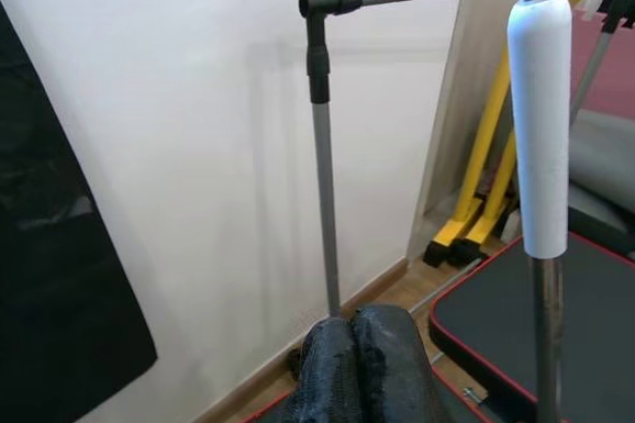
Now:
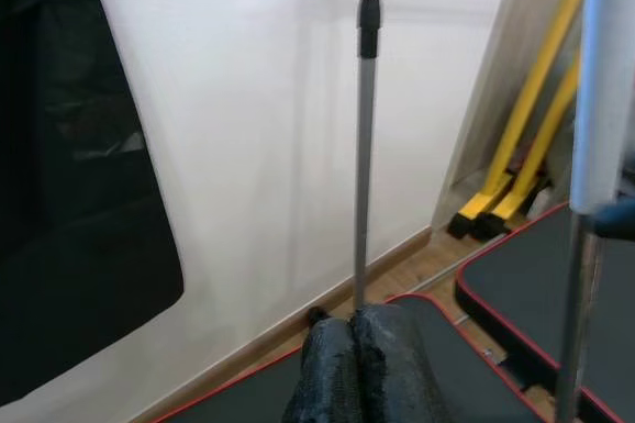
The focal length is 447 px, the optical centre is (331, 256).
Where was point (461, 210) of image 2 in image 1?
[436, 237]
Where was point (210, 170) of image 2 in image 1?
[170, 224]
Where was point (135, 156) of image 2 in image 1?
[86, 219]
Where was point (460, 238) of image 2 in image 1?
[437, 266]
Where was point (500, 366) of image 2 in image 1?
[481, 406]
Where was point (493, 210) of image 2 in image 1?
[467, 235]
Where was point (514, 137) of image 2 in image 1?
[480, 163]
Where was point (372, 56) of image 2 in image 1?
[324, 101]
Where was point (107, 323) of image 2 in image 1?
[67, 394]
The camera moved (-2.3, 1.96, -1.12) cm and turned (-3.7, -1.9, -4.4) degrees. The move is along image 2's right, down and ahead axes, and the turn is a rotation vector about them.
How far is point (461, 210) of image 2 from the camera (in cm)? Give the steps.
Match in image 1: (436, 237)
Lens distortion: small
Without the rotation = (436, 237) rotated by (3.7, 1.9, 4.4) degrees = (455, 217)
Disparity in y = 217 - 210 = 7 px, too small to triangulate
Estimated depth ≈ 113.7 cm
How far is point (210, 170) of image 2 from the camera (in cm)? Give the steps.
Match in image 1: (170, 224)
Lens distortion: small
Without the rotation = (170, 224) rotated by (3.7, 1.9, 4.4) degrees = (189, 184)
Disparity in x = 189 - 210 = -21 px
Pixels from centre = 189 - 331 = -142 px
Depth = (focal length * move right - pixels from centre * move ahead) / disparity = (447 * (-2.3) - (-142) * (-1.12)) / (-21) = (-1028.1 - 159.04) / (-21) = -1187.14 / (-21) = 56.5 cm
